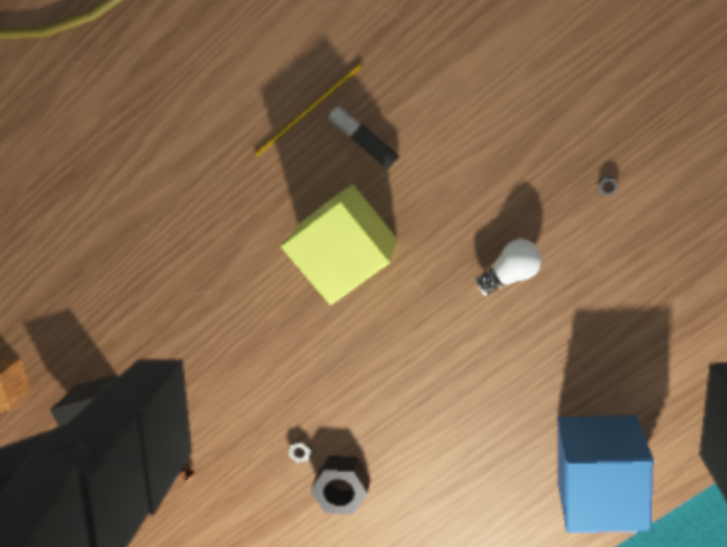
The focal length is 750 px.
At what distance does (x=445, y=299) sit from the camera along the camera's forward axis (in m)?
0.451

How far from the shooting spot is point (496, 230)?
0.432 metres

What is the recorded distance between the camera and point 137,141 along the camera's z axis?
0.444 meters

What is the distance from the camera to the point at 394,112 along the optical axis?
41.7 cm

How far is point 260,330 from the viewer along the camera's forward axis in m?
0.475

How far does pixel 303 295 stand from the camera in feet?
1.518

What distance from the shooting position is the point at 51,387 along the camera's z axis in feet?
1.669

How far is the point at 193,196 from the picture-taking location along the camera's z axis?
0.451 m
